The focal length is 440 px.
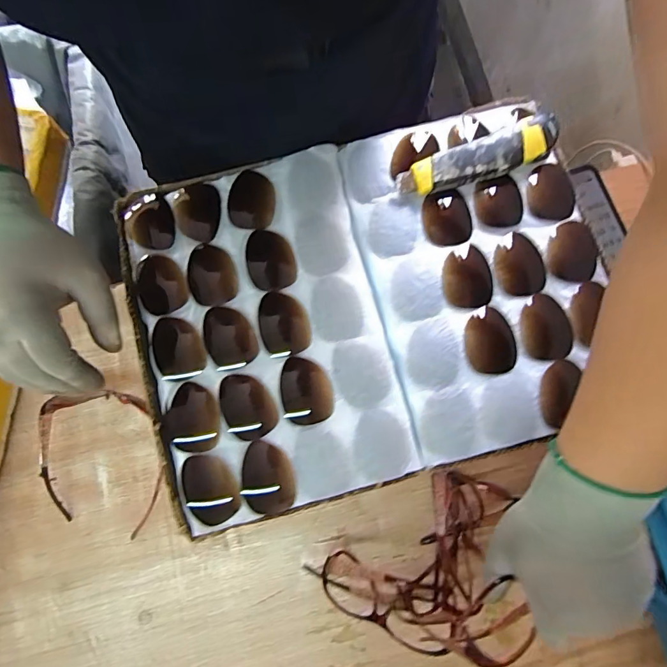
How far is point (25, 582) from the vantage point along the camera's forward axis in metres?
0.474

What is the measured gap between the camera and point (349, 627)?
0.456 meters

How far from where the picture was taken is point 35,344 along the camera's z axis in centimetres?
29.1

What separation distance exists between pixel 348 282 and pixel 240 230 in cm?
11.5

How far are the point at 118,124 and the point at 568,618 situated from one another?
864 millimetres

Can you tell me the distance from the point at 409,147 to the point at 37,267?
13.72 inches

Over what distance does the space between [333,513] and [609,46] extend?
0.936 metres

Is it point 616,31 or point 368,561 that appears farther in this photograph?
point 616,31

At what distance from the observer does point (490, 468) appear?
1.574 feet

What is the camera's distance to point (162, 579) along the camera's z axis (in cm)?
46.9

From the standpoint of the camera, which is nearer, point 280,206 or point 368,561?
point 280,206

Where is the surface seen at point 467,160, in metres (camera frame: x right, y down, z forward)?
(0.123, -0.159, 0.400)

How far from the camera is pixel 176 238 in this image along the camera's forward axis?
415 mm

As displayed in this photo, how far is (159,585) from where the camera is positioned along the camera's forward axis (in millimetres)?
468

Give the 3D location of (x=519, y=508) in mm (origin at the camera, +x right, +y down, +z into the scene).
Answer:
(136, 128, 319)

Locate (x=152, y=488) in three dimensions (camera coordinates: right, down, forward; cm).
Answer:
(-20.3, 17.5, 49.0)

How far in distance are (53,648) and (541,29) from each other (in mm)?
1389

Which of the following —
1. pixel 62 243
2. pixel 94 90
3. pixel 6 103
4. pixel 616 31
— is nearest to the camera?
pixel 62 243

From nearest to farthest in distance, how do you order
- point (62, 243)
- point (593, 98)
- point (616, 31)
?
point (62, 243) → point (616, 31) → point (593, 98)

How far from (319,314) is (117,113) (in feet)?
1.940

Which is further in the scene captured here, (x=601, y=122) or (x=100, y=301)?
(x=601, y=122)

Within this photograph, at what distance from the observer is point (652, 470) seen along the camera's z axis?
0.824ft

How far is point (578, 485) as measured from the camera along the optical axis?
275 mm
